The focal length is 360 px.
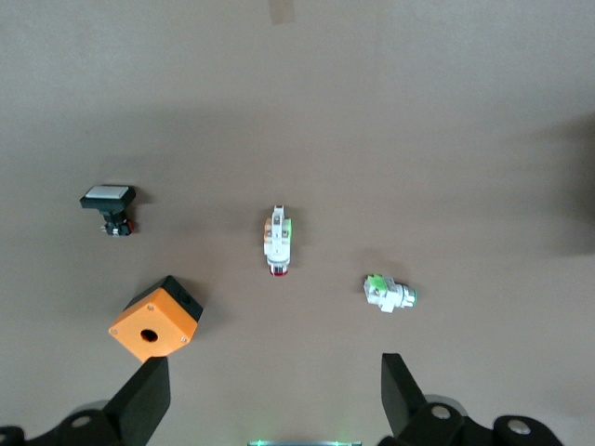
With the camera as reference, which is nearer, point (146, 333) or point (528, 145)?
point (528, 145)

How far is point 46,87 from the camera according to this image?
384 millimetres

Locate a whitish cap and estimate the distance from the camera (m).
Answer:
[106, 191], 0.412 m

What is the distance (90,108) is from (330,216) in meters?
0.296

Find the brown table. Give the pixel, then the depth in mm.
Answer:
(446,138), 397 mm

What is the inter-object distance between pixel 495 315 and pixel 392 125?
305 mm

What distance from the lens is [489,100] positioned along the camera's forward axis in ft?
1.244

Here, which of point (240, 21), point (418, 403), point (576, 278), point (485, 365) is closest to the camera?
point (418, 403)

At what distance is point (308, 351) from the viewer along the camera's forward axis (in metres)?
0.530

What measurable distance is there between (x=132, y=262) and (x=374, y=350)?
0.360m

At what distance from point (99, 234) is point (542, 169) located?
0.542m

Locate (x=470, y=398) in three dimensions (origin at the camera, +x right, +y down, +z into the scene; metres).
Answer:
(0.268, 0.270, 0.563)

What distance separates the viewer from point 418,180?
1.371ft

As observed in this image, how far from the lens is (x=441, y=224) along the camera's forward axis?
1.443ft

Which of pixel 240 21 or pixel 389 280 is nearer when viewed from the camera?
pixel 240 21

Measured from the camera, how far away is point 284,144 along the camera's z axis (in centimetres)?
40.4

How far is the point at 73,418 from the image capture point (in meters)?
0.102

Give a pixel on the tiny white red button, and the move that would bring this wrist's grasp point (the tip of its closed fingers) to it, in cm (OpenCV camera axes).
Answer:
(278, 243), offset (-1.5, -4.3, 25.3)

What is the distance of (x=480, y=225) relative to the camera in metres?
0.439

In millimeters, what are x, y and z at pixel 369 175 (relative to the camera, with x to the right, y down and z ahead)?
(80, -60, 416)
